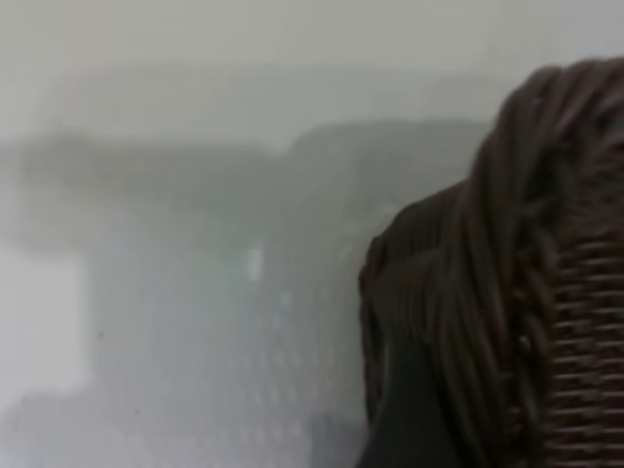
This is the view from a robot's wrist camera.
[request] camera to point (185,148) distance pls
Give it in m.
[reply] 0.183
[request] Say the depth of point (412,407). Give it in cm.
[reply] 9.7
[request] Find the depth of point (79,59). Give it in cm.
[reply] 17.2
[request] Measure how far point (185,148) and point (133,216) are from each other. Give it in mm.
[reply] 26
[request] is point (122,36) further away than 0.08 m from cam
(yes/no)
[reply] Yes
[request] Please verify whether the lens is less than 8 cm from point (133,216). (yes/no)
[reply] No
